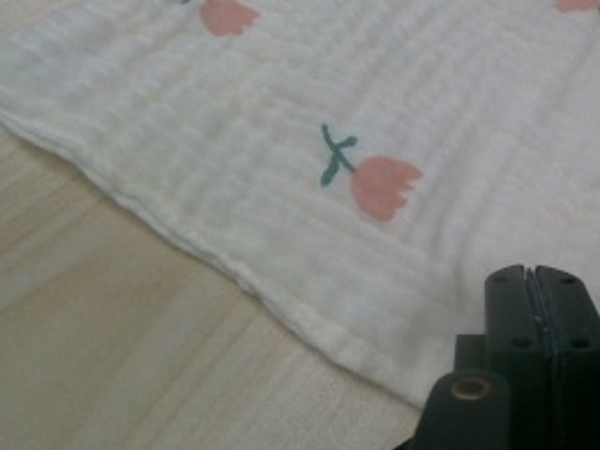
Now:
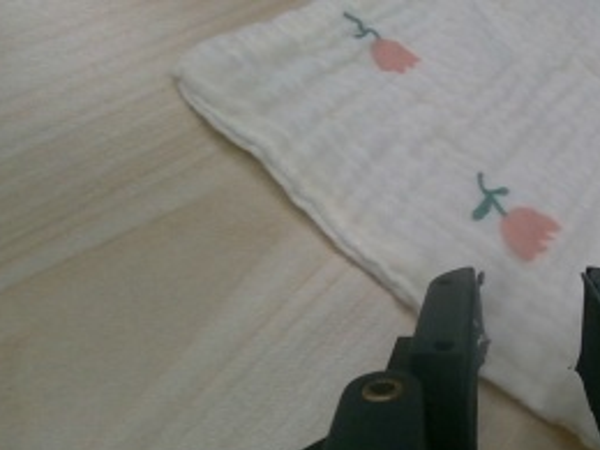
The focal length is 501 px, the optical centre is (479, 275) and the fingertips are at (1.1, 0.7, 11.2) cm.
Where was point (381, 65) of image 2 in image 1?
[215, 30]
